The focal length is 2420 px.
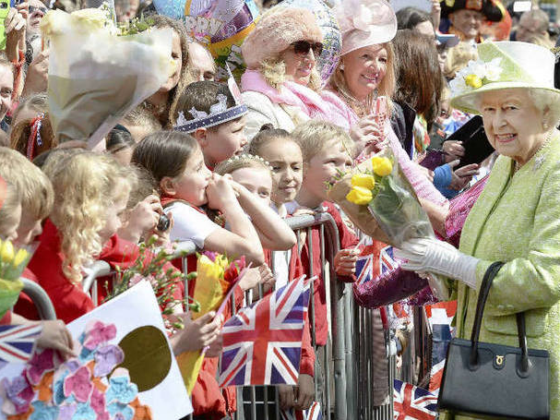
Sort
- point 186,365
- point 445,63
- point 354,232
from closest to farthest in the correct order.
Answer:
point 186,365
point 354,232
point 445,63

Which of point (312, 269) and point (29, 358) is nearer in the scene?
point (29, 358)

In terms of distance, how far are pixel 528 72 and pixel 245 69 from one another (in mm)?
5259

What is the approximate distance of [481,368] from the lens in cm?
844

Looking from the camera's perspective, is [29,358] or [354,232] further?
[354,232]

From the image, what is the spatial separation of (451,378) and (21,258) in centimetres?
287

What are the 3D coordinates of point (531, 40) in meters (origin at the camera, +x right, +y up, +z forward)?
(2.62, 1.77, 25.20)

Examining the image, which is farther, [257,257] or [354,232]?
[354,232]

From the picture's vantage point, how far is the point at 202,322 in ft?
25.6

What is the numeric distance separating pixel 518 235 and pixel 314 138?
10.5ft

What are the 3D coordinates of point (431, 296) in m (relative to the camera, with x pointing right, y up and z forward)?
(0.74, -0.43, 11.87)

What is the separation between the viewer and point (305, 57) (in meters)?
13.3

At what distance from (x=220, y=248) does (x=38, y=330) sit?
296 cm

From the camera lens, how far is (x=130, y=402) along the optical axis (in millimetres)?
6946

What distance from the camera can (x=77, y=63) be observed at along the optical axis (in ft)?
26.8

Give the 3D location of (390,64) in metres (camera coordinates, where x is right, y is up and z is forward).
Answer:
(0.68, 0.90, 14.93)

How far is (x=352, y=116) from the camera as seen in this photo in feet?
46.3

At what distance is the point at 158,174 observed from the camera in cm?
956

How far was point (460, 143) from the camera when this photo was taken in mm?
13148

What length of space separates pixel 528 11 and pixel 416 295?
15.1 m

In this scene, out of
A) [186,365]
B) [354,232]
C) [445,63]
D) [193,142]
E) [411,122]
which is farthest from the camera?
[445,63]

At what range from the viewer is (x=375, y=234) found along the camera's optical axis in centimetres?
905

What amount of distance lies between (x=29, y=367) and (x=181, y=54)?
6.23 metres
